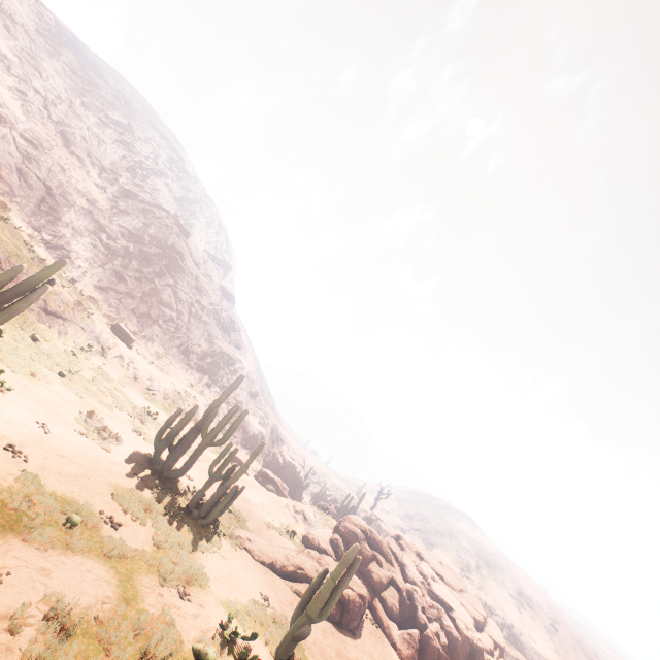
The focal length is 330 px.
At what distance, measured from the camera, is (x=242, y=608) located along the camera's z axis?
393 inches

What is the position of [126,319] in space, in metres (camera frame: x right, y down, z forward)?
(-22.95, -1.22, 37.19)

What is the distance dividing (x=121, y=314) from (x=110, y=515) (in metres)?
33.2

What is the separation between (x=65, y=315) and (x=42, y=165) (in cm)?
2939

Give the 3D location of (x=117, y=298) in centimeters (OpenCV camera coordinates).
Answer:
(-2446, -361, 3791)

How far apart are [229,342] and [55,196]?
28927 millimetres

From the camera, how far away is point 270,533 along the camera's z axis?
19047 mm

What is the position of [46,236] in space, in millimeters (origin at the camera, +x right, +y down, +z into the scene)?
(-29192, -9624, 34031)

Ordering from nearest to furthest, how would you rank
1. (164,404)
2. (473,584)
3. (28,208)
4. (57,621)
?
(57,621), (164,404), (28,208), (473,584)

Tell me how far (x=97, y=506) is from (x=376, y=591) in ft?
55.0

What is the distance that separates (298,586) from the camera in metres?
14.5

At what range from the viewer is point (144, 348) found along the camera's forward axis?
3675 cm

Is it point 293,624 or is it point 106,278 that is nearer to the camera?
point 293,624

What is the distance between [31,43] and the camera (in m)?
51.0

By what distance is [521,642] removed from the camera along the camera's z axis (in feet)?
160

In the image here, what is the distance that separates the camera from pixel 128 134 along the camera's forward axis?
64562 mm

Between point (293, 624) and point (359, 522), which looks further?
point (359, 522)

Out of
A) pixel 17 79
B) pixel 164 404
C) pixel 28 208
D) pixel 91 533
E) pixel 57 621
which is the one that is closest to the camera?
pixel 57 621

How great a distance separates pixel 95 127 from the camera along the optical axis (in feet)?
190

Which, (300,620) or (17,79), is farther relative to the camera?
(17,79)

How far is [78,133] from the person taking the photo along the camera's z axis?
52.2 metres

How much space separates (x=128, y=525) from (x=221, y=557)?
4.15 m

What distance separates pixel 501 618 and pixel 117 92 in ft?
395
